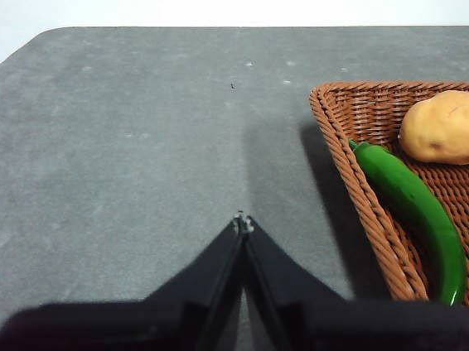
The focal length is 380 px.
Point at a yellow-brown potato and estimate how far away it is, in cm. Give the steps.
Location: (455, 127)
Edge pixels: (448, 162), (454, 90)
Size in the image = √((454 - 448)² + (162 - 90)²) = 72 px
Actual size ≈ 6.3 cm
Depth = focal length · actual size / size in the image = 380 · 6.3 / 72 = 33.2 cm
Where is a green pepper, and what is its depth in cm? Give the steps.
Location: (398, 185)
Edge pixels: (402, 223), (439, 201)
Size in the image = √((439 - 402)² + (223 - 201)²) = 43 px
Actual size ≈ 2.9 cm
Depth = focal length · actual size / size in the image = 380 · 2.9 / 43 = 25.6 cm
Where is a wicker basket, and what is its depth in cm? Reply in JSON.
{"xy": [366, 110], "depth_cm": 36.9}
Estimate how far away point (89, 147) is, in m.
0.373
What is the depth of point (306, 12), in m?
0.709
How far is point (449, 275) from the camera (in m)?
0.222
